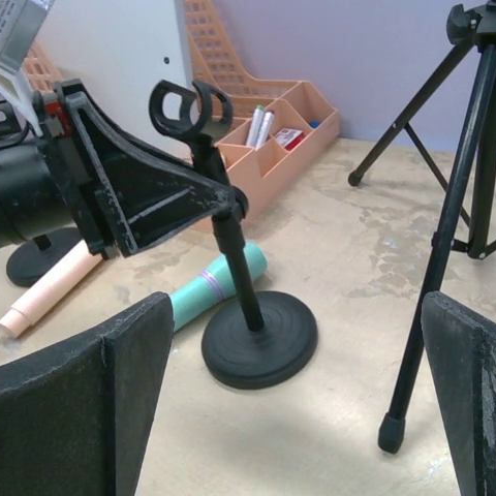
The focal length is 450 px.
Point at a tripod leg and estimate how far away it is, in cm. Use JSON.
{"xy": [392, 429], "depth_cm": 32.7}
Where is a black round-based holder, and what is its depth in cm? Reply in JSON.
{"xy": [261, 331], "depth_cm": 42.3}
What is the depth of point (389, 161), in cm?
68.2
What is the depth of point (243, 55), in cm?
81.6
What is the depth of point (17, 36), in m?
0.217
